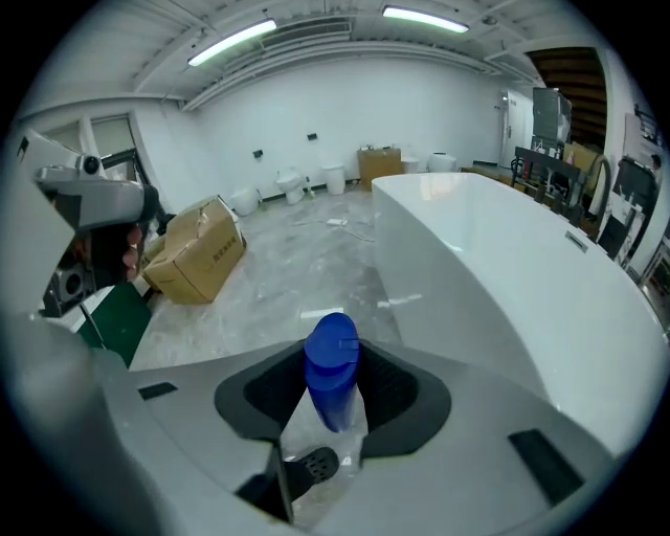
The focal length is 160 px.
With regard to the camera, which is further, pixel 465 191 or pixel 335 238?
pixel 335 238

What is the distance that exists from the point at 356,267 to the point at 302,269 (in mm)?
405

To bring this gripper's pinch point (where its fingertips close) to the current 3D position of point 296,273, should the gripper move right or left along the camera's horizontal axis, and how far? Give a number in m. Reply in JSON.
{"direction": "left", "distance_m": 0.288}

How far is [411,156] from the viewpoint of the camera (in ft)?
8.607

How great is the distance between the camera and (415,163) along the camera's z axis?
2299mm

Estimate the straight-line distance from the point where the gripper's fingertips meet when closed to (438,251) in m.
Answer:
0.302

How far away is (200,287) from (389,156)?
2.801 meters

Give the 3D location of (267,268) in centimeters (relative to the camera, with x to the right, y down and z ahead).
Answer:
(-57.9, 4.2, 125.5)

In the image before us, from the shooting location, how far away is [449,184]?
0.749 meters

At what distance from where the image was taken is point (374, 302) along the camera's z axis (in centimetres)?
84.6

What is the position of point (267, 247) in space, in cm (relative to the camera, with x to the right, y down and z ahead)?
(-71.1, -16.3, 153.5)

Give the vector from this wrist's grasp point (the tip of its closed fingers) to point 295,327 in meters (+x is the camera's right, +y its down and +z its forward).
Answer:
(-0.214, 0.290, 0.694)

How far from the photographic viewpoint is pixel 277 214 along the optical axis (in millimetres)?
2321

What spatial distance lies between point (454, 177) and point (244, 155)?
11.304 ft

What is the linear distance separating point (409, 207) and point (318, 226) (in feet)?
4.463

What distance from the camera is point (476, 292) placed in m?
0.195

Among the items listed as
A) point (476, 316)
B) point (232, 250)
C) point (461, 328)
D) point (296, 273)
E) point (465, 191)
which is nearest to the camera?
point (476, 316)

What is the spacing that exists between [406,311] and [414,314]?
7.7 cm

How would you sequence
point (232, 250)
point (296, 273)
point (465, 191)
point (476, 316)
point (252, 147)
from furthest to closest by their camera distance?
point (252, 147) → point (232, 250) → point (296, 273) → point (465, 191) → point (476, 316)

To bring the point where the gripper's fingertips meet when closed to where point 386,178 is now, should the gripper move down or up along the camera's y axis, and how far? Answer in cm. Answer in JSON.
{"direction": "up", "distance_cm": 50.9}

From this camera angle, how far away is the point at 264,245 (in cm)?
158.2

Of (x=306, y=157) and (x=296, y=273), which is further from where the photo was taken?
(x=306, y=157)

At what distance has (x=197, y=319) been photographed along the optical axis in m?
0.909

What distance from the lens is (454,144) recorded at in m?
2.375

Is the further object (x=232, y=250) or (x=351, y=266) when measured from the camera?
(x=232, y=250)

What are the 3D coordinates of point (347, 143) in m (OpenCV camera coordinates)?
(0.189, -2.223, 2.518)

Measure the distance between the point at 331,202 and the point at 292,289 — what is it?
1672mm
